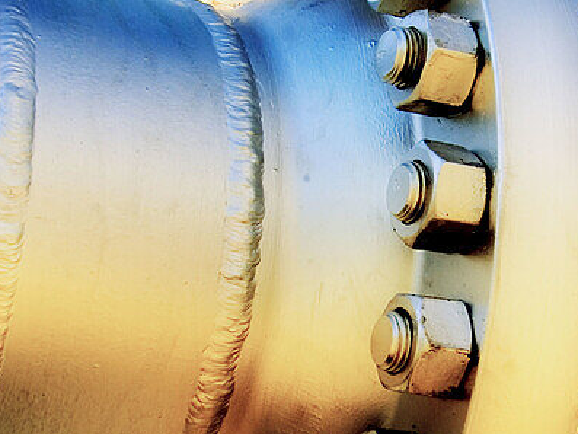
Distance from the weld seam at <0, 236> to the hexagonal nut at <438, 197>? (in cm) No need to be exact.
The straight-line distance between the hexagonal nut at <438, 197> and the weld seam at <0, 236> is 24 cm.
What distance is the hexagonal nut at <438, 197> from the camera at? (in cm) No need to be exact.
The depth of the hexagonal nut at <438, 197> is 120 cm.
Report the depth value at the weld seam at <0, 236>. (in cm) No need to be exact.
Along the camera's viewing axis, the weld seam at <0, 236> is 119 cm out.
